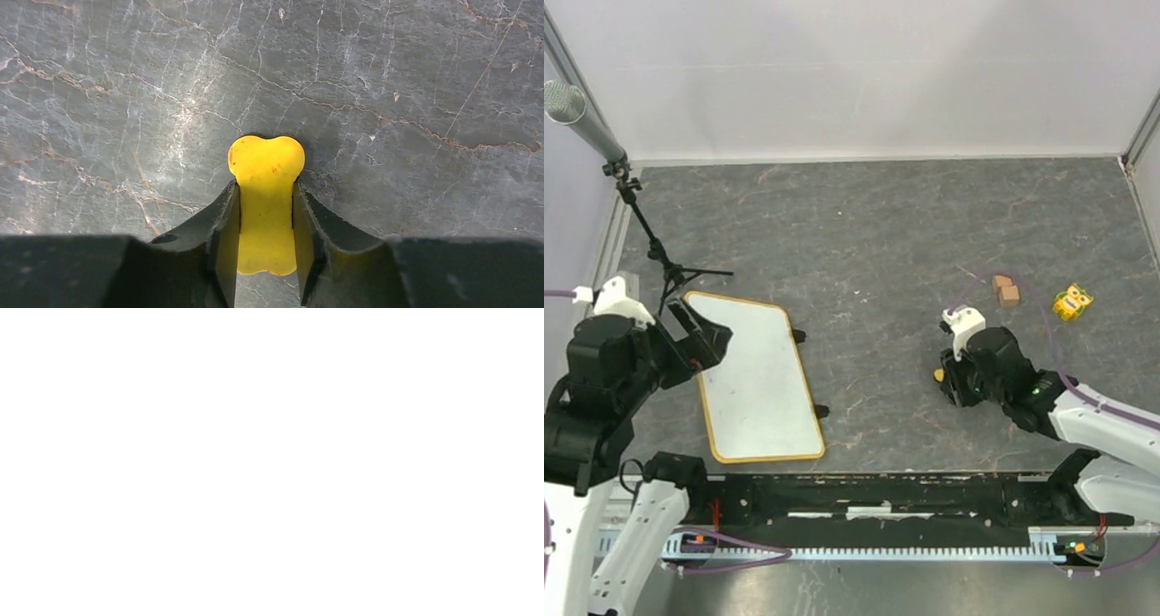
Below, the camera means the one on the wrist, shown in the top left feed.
Q1. Could you estimate how far the eraser seen at [267, 167] is from the fingertips of the gripper? Give it in metres. A rough figure will do.
A1. 0.02 meters

